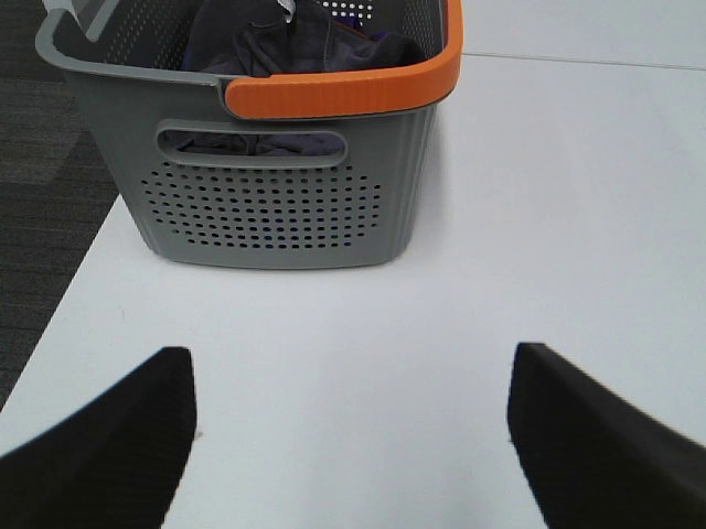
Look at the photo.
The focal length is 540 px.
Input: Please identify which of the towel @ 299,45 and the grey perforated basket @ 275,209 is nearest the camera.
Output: grey perforated basket
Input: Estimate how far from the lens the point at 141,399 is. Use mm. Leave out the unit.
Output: 92
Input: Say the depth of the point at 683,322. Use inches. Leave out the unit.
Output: 17
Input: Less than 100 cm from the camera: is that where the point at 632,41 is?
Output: Yes.
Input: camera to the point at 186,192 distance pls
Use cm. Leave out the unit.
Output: 38
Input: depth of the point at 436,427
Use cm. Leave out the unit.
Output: 37
